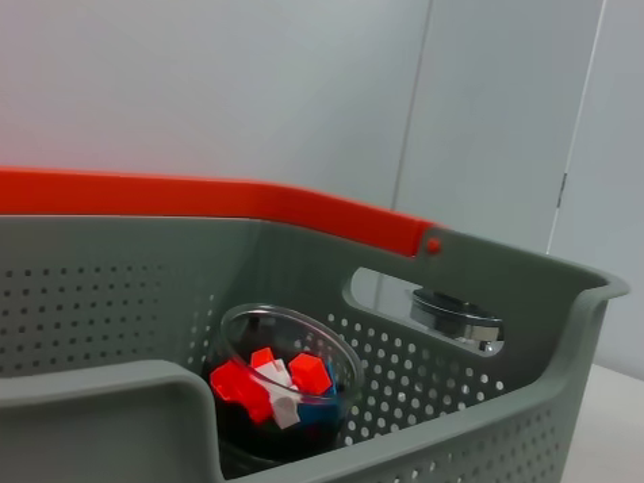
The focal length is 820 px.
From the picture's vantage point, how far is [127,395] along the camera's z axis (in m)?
0.174

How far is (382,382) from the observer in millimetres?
497

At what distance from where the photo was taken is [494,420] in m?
0.288

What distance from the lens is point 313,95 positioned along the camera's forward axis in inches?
22.97

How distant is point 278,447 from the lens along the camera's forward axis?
1.215ft

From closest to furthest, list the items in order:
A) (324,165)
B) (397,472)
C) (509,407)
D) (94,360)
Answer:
(397,472) → (509,407) → (94,360) → (324,165)

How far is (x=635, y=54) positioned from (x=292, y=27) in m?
0.530

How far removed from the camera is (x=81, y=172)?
437mm

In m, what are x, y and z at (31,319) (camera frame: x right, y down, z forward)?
(-0.152, 0.041, 0.436)

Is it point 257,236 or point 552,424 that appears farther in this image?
point 257,236

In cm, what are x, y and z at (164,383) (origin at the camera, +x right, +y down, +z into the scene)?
(-3.3, 3.0, 17.6)

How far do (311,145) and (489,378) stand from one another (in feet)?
0.744

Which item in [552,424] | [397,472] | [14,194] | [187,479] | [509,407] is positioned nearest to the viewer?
[187,479]

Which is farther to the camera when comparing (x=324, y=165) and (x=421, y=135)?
(x=421, y=135)

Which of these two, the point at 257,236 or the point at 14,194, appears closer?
the point at 14,194

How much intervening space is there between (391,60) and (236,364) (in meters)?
0.345

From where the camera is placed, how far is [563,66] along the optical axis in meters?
0.896

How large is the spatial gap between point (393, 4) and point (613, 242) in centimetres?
47.1

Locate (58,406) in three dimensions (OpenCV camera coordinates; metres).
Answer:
(-0.052, 0.032, 0.163)

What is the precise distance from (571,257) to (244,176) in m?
0.565

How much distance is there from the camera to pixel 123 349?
0.483 m

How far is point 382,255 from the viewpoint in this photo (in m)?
0.498

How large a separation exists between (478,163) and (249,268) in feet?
1.116
